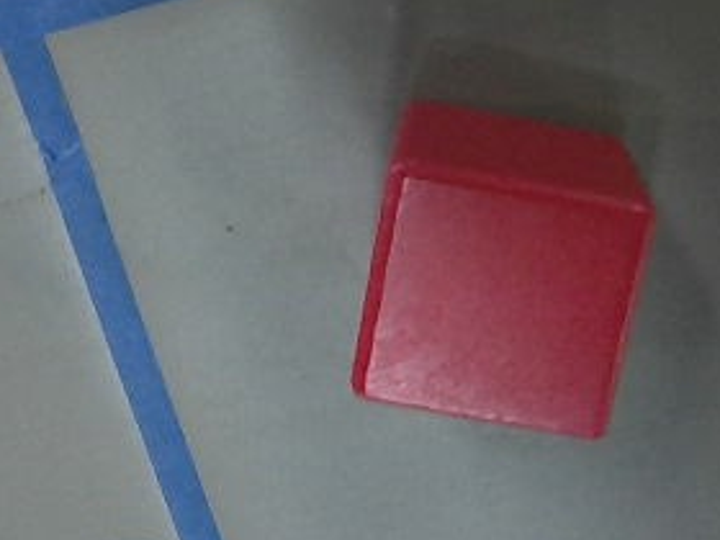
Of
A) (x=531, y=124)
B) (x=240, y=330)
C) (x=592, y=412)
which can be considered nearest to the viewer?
(x=592, y=412)

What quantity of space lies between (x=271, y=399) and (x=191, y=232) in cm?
4.4

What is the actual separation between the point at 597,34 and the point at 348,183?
63mm

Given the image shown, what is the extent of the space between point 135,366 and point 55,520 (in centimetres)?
4.7

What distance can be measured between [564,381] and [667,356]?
5.9 centimetres

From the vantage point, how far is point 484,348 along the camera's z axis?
8.66 inches

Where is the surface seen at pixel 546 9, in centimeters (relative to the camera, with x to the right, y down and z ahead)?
(3.9, -5.5, 24.5)

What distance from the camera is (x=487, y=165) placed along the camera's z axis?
217 millimetres

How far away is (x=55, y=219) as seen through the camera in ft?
0.893

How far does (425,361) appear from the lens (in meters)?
0.222

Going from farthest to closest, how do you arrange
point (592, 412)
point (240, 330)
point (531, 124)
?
point (240, 330) → point (531, 124) → point (592, 412)

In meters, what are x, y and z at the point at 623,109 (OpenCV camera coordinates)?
(0.056, -0.034, 0.251)

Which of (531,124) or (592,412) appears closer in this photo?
(592,412)

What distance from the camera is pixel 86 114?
263 millimetres

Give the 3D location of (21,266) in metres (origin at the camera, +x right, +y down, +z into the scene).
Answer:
(-0.077, -0.001, 0.277)

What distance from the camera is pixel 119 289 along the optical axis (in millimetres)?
277

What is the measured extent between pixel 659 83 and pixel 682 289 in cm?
4.8

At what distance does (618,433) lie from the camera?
0.916 ft

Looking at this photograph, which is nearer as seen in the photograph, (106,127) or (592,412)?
(592,412)

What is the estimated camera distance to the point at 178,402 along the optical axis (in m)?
0.287

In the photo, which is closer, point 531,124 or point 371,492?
point 531,124

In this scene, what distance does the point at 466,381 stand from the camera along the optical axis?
22.3 cm
